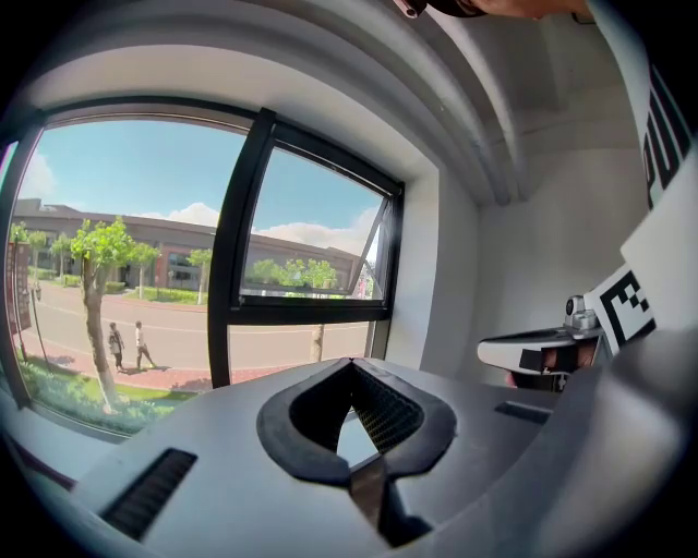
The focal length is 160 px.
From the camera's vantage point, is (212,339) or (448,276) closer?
(212,339)

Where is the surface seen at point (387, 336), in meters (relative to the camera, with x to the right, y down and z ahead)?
(0.238, 0.367, 1.012)

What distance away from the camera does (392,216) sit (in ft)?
3.31

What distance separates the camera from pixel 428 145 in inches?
29.98

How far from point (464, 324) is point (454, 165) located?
51.66 inches

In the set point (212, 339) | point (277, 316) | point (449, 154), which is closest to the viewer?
point (212, 339)

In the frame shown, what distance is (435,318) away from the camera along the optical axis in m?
0.86

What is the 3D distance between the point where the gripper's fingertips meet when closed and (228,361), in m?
0.69

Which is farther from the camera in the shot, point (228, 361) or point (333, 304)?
point (333, 304)

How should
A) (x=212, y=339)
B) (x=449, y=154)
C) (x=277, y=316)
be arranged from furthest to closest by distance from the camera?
(x=449, y=154)
(x=277, y=316)
(x=212, y=339)

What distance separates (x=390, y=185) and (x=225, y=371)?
1.29 m

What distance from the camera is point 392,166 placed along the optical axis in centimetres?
86.2

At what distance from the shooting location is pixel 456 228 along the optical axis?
98.9 centimetres

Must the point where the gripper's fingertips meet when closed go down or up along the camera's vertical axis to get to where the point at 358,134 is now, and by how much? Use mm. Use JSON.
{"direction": "up", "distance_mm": 761}

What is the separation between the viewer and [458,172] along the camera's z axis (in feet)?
3.38

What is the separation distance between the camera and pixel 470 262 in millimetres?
1251

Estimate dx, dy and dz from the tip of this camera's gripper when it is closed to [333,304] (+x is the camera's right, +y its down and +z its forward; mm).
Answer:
(-95, 74, 700)

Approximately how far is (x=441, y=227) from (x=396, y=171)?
0.45 metres

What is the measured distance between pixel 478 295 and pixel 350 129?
1.71 meters

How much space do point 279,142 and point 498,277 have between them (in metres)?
1.93

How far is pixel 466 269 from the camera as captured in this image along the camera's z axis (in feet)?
3.82

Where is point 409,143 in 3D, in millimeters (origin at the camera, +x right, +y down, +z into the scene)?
(290, -672, 652)

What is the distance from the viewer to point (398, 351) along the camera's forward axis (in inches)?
36.73

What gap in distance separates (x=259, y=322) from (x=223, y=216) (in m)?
0.42

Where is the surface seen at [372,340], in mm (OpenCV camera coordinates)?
(150, 423, 1087)

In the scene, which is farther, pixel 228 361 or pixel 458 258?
pixel 458 258

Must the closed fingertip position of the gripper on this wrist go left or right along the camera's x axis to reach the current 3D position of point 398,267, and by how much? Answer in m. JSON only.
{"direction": "right", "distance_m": 0.291}
